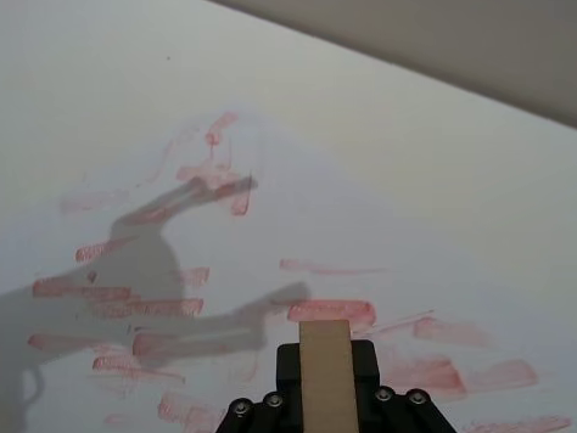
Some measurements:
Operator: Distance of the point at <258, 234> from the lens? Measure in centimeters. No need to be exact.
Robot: About 27 cm from the camera.
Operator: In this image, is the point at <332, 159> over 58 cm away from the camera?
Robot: No.
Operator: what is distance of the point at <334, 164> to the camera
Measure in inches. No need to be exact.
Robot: 11 in.
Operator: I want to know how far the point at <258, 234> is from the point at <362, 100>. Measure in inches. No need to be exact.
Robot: It comes to 5 in.
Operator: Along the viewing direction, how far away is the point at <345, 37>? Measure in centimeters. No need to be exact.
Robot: Roughly 39 cm from the viewpoint.
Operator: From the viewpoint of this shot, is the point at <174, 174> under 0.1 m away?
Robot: No.
